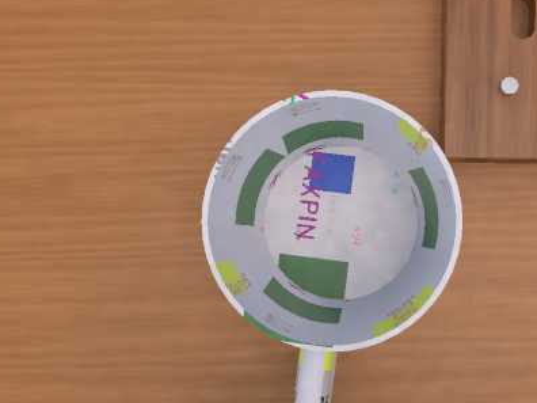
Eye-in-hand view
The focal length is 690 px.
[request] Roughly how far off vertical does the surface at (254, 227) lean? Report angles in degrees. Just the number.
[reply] 9
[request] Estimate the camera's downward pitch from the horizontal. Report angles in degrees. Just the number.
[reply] 81
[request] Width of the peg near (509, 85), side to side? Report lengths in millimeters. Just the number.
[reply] 6
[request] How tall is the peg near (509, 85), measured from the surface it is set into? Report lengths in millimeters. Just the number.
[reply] 6
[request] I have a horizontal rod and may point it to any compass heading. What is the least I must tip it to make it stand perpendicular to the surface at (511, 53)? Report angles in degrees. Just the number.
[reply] 90
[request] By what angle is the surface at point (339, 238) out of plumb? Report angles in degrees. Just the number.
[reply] 90
